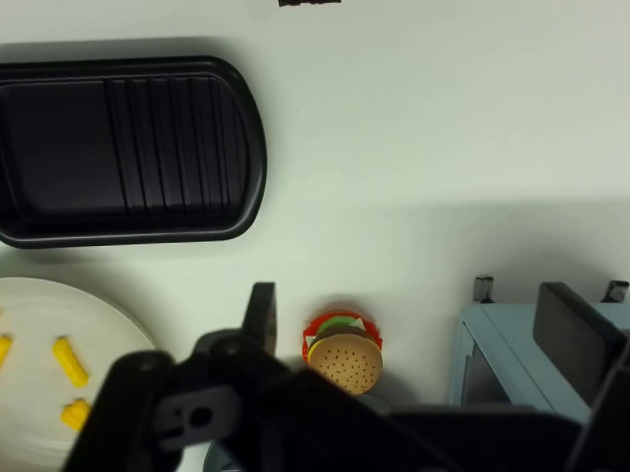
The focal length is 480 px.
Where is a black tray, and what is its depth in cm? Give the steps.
Pixel: (62, 151)
Endpoints: (103, 59), (109, 245)
Size in pixels = sqrt((109 - 103)^2 + (245 - 59)^2) = 186 px
Actual size ≈ 15.5 cm
Distance = focal length * actual size / size in pixels = 480 * 15.5 / 186 = 40.0 cm
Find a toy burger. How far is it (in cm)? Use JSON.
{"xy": [346, 362], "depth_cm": 43.2}
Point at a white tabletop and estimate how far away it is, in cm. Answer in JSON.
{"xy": [387, 151], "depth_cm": 42.3}
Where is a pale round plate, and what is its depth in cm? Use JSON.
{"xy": [23, 419], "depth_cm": 51.5}
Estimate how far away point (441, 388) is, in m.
0.515
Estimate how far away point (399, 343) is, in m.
0.495
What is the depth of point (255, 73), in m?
0.399
